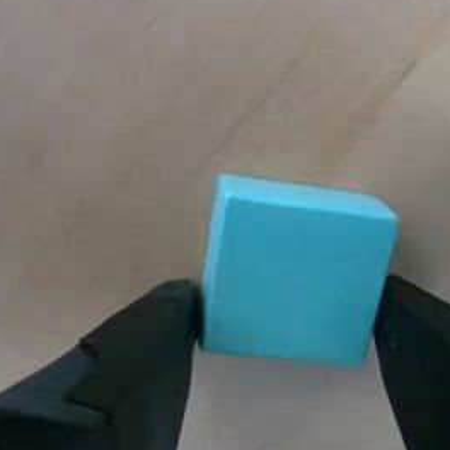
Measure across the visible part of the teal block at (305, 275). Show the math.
Actual span: about 3.0 cm
Opposite edges: (207, 260), (382, 287)
Apparent span = sqrt((382 - 207)^2 + (287 - 260)^2) = 177 px
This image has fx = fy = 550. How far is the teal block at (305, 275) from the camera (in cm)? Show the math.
Depth = focal length * actual span / apparent span = 550 * 3.0 / 177 = 9.3 cm
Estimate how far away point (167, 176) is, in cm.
10.2
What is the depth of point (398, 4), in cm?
9.9
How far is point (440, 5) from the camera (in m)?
0.100
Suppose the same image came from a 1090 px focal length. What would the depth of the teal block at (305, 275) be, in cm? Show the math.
Depth = focal length * actual span / apparent span = 1090 * 3.0 / 177 = 18.5 cm
